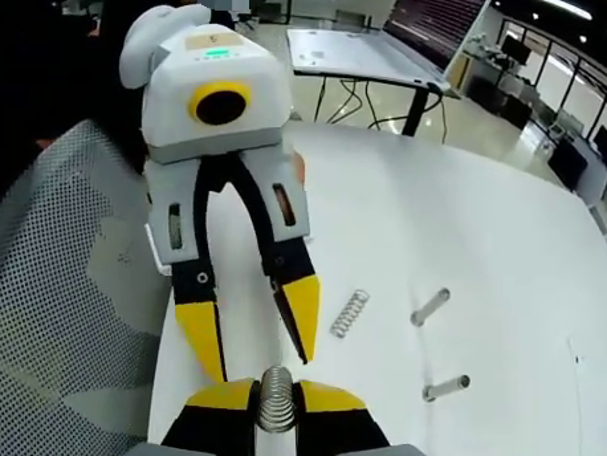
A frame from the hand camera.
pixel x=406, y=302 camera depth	28.2 cm
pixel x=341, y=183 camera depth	39.8 cm
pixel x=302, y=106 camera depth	232.8 cm
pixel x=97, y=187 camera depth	19.8 cm
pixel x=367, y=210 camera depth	36.8 cm
